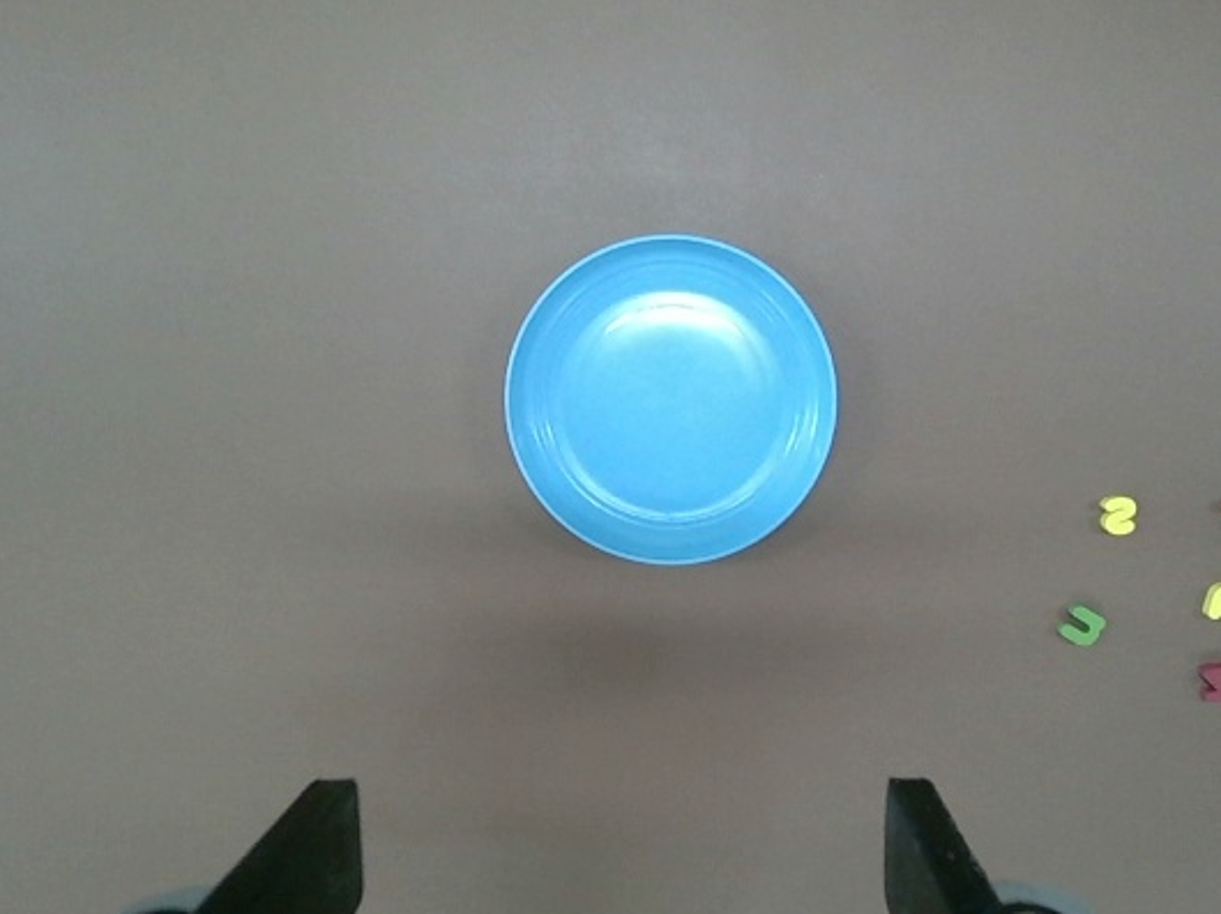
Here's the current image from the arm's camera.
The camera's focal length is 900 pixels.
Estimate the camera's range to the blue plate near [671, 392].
About 54.9 cm.
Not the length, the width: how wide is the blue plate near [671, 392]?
Close to 19.7 cm.
